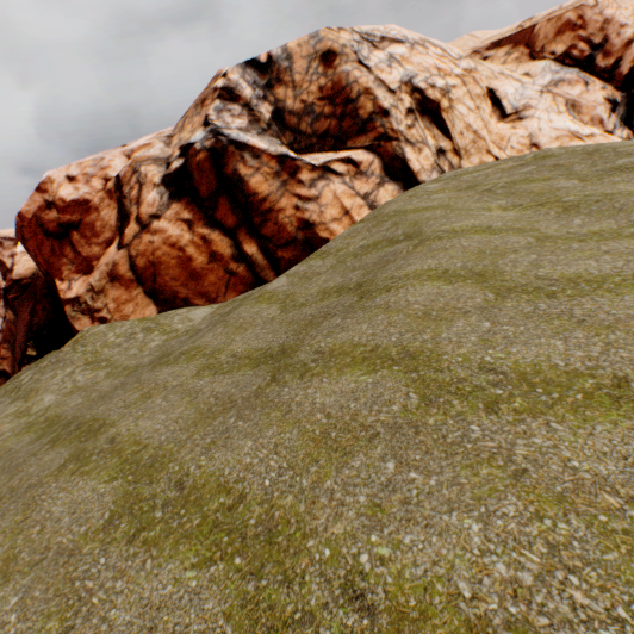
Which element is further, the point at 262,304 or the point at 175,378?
the point at 262,304

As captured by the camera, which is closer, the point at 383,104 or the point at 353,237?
the point at 353,237

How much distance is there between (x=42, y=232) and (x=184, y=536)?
27.6m

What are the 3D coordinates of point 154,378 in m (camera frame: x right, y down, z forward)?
(-4.31, 1.61, 9.95)

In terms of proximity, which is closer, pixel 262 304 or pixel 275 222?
pixel 262 304

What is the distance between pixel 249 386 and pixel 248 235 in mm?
14576

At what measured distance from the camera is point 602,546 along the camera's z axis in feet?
8.64

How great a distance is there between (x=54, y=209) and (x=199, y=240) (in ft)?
37.3

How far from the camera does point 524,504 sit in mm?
3007

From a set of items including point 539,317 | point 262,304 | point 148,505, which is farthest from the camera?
point 262,304

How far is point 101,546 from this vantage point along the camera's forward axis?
4.39m

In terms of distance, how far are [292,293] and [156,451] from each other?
6.99 m

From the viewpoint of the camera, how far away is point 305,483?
4075 mm

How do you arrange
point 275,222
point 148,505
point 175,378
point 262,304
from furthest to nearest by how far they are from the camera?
point 275,222, point 262,304, point 175,378, point 148,505

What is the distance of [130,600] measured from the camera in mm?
3495

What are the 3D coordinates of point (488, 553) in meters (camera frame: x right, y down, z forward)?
(1.19, 1.65, 2.75)

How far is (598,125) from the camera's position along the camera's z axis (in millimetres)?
29532

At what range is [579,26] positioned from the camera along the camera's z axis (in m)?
30.2

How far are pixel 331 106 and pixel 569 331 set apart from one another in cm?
2016

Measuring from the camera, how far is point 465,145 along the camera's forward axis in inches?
912

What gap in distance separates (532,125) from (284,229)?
19885mm

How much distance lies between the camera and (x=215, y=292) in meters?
20.9

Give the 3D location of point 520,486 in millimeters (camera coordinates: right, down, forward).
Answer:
(1630, 1364, 3168)
